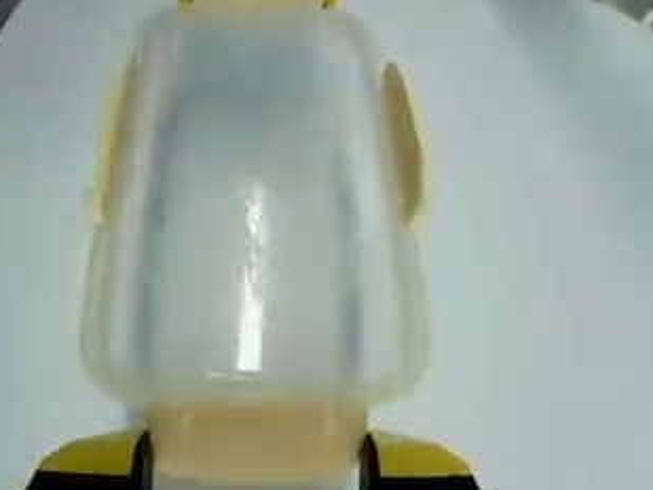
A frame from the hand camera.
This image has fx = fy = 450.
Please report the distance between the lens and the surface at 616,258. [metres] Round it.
0.29

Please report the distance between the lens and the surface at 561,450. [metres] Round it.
0.22

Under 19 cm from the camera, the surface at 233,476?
Yes

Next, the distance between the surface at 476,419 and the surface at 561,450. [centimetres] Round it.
7

